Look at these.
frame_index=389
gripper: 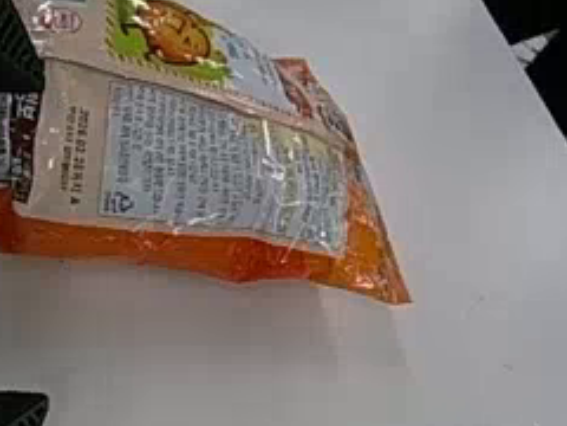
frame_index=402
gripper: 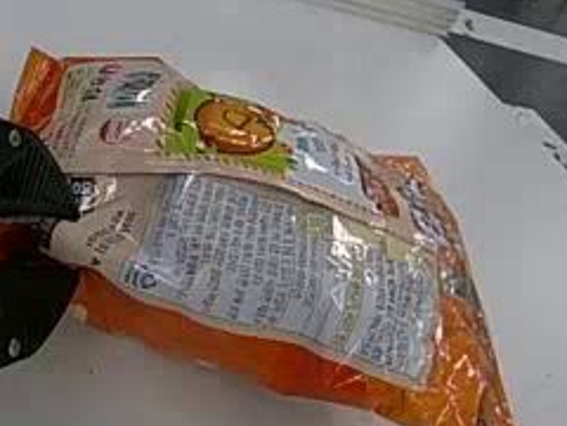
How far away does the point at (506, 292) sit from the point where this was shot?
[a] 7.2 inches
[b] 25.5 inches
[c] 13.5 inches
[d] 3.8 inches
c
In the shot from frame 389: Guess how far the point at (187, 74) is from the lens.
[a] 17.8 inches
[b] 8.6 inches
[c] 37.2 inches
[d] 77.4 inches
b
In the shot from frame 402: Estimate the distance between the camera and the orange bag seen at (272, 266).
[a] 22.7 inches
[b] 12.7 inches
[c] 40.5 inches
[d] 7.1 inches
d
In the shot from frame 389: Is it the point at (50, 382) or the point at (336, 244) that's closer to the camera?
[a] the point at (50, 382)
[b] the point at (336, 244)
a
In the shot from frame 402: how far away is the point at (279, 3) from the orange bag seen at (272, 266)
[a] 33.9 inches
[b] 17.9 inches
b
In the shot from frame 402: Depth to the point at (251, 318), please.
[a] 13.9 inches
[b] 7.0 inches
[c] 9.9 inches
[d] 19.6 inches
b
